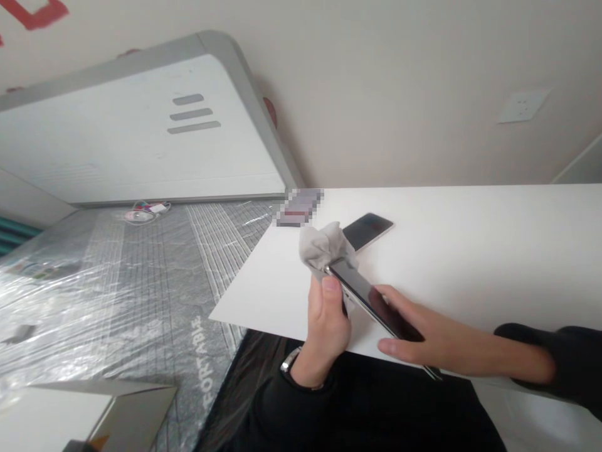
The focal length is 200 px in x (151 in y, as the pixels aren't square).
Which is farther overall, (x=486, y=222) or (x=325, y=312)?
(x=486, y=222)

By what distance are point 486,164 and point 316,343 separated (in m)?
0.875

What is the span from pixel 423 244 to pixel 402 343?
0.796 feet

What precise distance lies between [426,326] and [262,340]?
458 mm

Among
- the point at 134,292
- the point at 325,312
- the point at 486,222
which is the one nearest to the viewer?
the point at 325,312

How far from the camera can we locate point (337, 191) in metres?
0.517

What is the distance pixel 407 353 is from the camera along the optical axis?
152mm

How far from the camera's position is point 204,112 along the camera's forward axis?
644 mm

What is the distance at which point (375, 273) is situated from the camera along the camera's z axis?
31.9cm

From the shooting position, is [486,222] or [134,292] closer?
[486,222]

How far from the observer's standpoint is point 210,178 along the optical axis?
2.974ft

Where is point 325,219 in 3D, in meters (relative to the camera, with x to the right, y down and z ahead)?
(0.062, -0.021, 0.483)

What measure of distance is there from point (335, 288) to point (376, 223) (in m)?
0.251

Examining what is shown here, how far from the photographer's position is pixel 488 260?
11.51 inches

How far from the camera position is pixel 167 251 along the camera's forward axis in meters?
0.849

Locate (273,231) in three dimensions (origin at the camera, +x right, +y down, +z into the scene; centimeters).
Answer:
(-5.9, 1.8, 46.5)

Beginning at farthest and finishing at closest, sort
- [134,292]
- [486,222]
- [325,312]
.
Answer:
1. [134,292]
2. [486,222]
3. [325,312]

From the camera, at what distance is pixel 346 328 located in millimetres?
188

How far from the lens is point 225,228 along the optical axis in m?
0.850

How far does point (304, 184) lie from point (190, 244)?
55.9 cm

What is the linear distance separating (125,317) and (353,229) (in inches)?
29.56

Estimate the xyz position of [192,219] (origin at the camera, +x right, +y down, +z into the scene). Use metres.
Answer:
(-0.474, -0.034, 0.971)
